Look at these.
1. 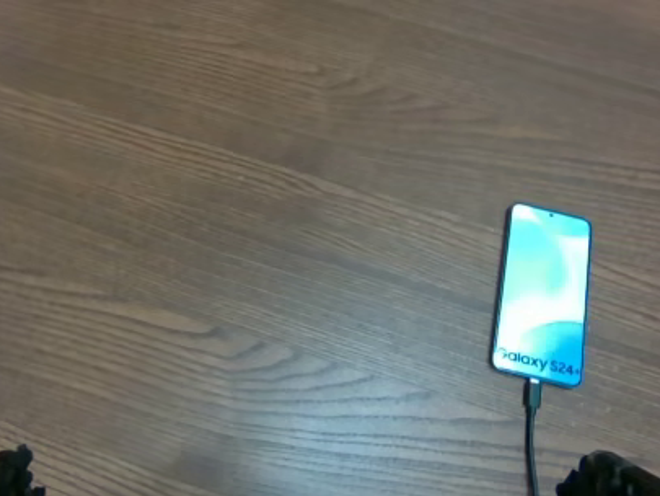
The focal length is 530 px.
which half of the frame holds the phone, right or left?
Right.
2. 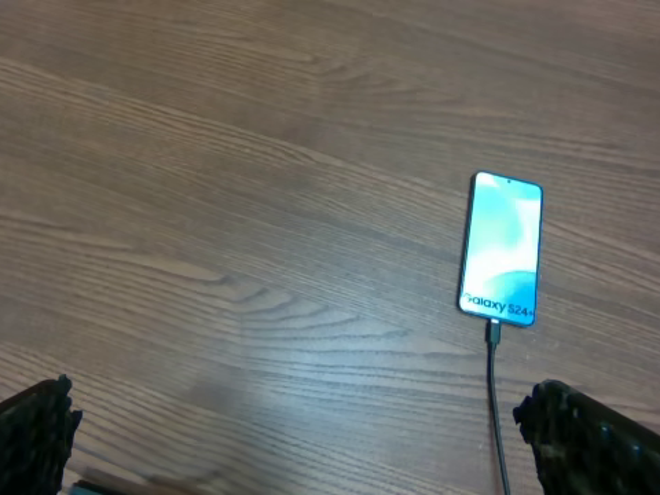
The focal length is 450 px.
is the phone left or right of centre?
Right.
